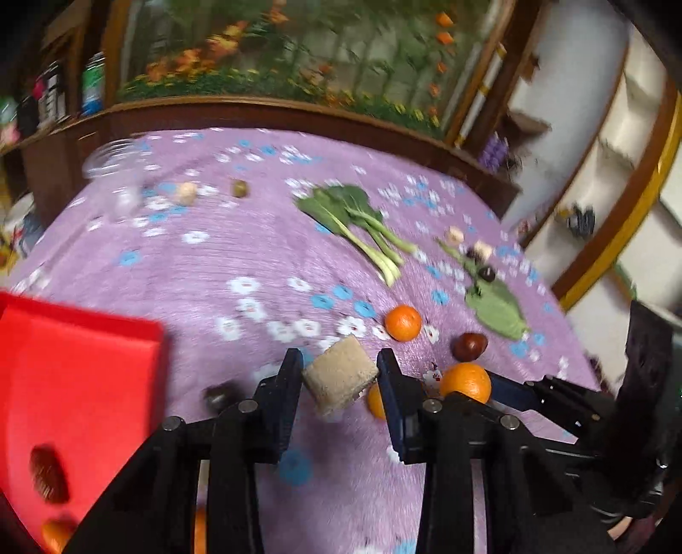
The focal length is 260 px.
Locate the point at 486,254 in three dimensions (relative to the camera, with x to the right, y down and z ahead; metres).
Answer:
(0.235, -0.052, 0.372)

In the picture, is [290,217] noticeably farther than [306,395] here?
Yes

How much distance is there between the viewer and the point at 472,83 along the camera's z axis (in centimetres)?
94.9

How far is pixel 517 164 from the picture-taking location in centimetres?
128.1

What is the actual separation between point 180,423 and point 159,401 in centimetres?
9.4

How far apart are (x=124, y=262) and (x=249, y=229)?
0.147 m

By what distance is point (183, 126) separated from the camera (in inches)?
33.56

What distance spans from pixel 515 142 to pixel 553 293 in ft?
3.207

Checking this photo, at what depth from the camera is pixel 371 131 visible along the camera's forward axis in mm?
1103

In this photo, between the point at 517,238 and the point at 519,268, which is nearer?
the point at 519,268

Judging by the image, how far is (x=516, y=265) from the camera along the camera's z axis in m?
0.427

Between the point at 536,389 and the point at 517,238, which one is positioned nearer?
the point at 536,389

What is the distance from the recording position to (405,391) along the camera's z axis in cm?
8.9

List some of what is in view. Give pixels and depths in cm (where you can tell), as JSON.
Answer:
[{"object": "purple flowered desk", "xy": [264, 256], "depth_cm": 25.9}, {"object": "tan cube-shaped chunk", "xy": [340, 380], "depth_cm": 10.9}, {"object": "orange", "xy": [376, 401]}, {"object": "red tray", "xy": [85, 362]}]

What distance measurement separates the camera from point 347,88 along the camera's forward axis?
0.987 metres

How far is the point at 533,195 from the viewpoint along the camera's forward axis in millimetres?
1254

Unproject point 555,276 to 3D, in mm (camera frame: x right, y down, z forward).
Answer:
(1180, -56, 1081)

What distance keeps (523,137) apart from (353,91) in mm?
1148
